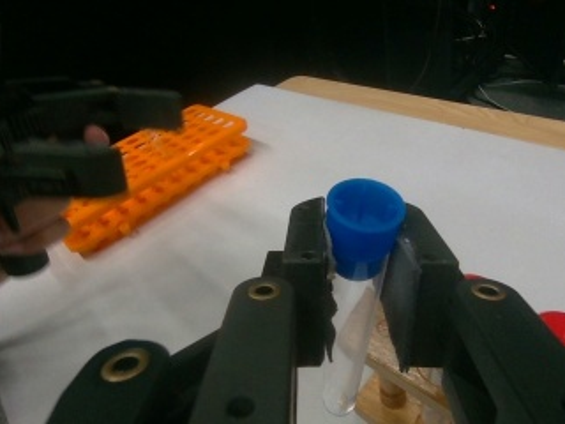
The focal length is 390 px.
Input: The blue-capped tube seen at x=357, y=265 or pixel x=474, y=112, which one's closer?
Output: The blue-capped tube seen at x=357, y=265 is in front.
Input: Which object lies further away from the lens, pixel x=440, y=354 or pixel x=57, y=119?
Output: It would be pixel x=57, y=119.
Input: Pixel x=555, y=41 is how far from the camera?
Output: The depth is 54.2 inches.
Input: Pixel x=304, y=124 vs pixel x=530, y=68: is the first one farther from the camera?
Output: no
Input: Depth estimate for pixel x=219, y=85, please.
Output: 54.9 inches, roughly.
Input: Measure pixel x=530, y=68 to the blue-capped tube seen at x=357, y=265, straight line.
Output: About 79.0 inches, straight-line.
